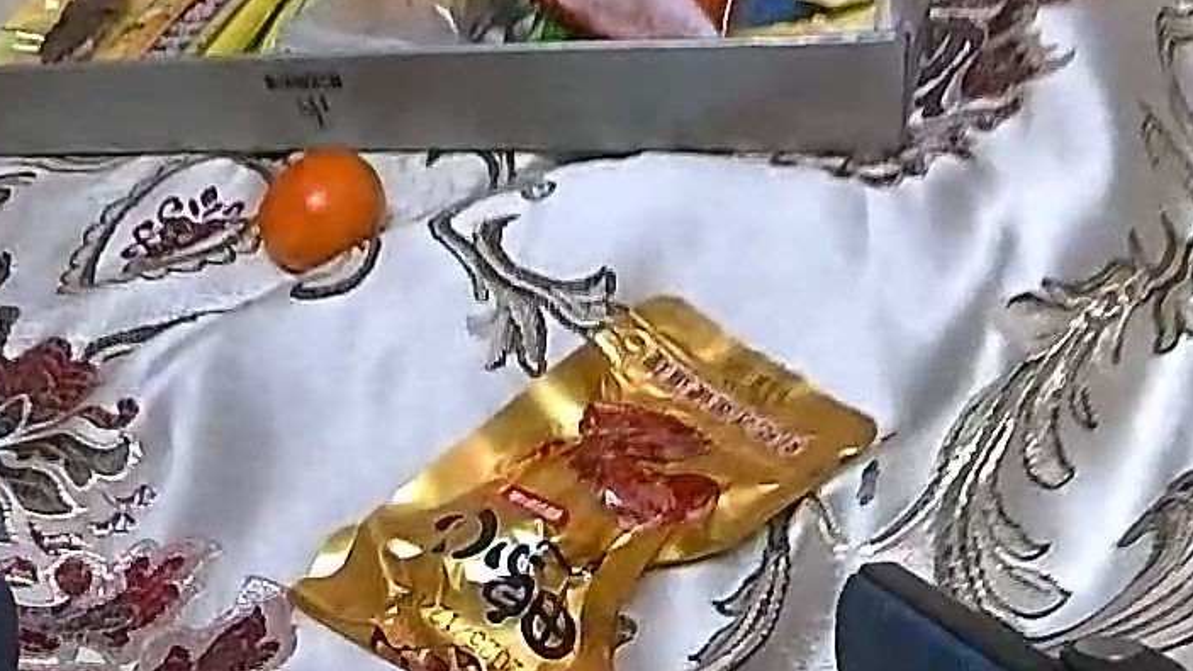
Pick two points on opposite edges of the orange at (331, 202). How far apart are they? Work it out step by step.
Actual size ≈ 3.6 cm
Opposite edges: (257, 236), (381, 180)
Apparent size = √((381 - 257)² + (236 - 180)²) = 136 px
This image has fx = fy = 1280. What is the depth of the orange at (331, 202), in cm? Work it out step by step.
Distance = focal length × actual size / apparent size = 1280 × 3.6 / 136 = 33.9 cm
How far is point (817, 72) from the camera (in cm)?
31.3
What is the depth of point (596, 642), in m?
0.215
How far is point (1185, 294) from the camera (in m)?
0.261
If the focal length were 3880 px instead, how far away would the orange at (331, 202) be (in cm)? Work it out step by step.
Distance = focal length × actual size / apparent size = 3880 × 3.6 / 136 = 102.7 cm
